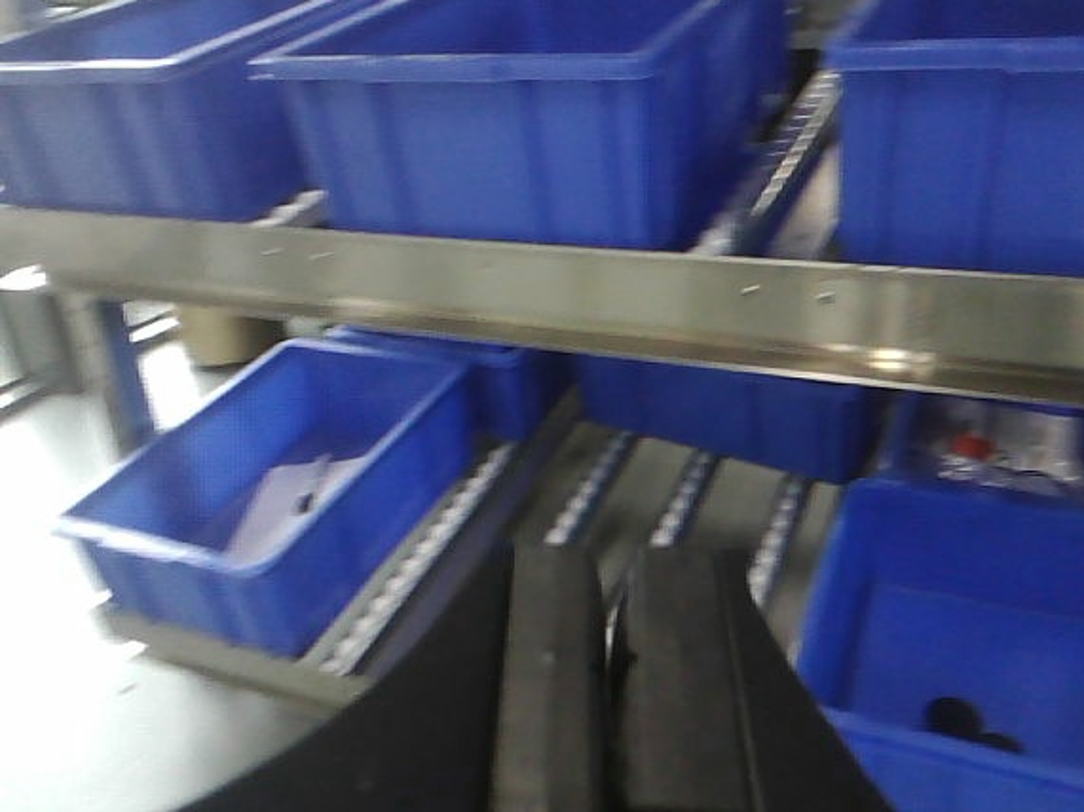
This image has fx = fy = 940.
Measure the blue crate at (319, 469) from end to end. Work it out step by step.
True size ≈ 53.8 cm
Edges: (144, 614), (447, 364)
Size in pixels = √((447 - 144)² + (614 - 364)²) = 393 px
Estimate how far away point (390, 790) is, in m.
0.072
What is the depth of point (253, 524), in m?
1.399
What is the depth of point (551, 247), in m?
0.734
